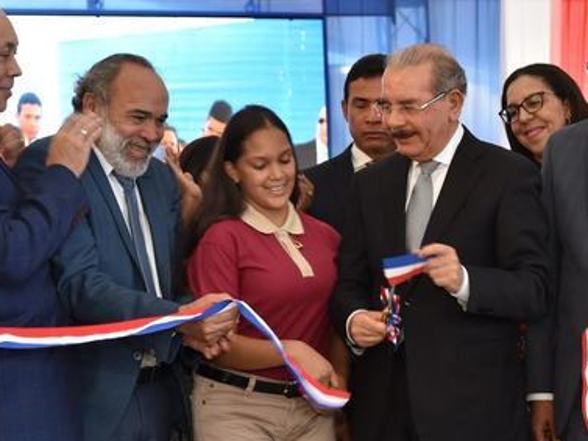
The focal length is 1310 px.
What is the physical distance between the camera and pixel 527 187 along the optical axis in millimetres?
3733

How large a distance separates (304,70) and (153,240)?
5.71 metres

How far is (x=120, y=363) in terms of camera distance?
3.73 metres

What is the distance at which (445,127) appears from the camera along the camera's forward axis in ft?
12.3

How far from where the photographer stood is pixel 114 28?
370 inches

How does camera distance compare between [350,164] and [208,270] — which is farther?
[350,164]

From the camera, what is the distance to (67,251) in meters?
3.65

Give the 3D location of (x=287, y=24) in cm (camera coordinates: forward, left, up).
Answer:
(950, 4, 141)

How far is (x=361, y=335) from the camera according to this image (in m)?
3.64

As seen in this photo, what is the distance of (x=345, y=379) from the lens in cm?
404

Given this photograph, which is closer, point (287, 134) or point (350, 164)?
point (287, 134)

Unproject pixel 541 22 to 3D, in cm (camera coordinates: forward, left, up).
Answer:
(986, -187, 149)

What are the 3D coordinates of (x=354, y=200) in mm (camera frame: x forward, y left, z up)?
(3984, -185, 62)

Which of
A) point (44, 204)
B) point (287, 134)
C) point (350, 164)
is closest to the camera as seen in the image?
point (44, 204)

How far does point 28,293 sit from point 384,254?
3.33 ft

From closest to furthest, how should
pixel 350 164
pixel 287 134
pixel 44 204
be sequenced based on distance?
pixel 44 204 < pixel 287 134 < pixel 350 164

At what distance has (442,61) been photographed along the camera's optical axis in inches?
148

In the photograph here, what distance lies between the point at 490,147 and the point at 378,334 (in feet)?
2.18

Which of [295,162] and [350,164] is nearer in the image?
[295,162]

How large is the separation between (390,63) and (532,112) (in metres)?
1.06

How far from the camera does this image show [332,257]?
403 cm

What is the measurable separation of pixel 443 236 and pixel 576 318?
18.3 inches

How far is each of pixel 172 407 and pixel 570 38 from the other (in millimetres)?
6732
